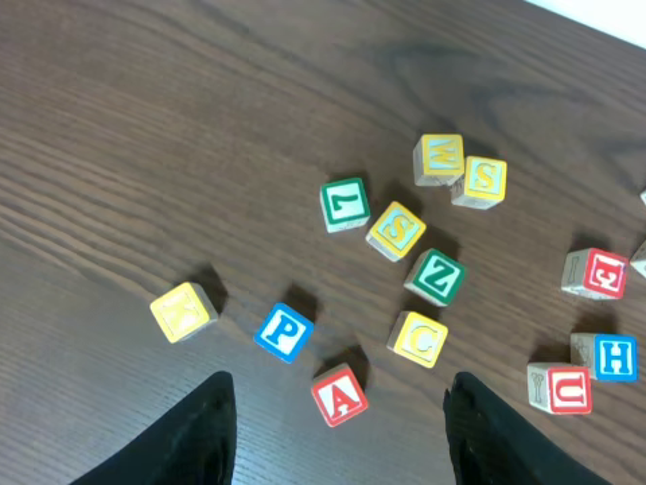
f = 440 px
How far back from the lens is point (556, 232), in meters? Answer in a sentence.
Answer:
Seen from the camera, point (556, 232) lies at a depth of 0.339 m.
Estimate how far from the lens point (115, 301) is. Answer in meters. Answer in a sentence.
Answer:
In camera coordinates, point (115, 301) has a depth of 0.324 m.
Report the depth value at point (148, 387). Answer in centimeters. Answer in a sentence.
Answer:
The estimated depth of point (148, 387) from the camera is 31.5 cm.
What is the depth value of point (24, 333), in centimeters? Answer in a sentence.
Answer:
In this image, the depth of point (24, 333) is roughly 31.9 cm.
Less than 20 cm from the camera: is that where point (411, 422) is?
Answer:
no
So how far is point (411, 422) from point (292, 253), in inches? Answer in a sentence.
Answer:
The Euclidean distance from point (411, 422) to point (292, 253) measures 5.9 in.
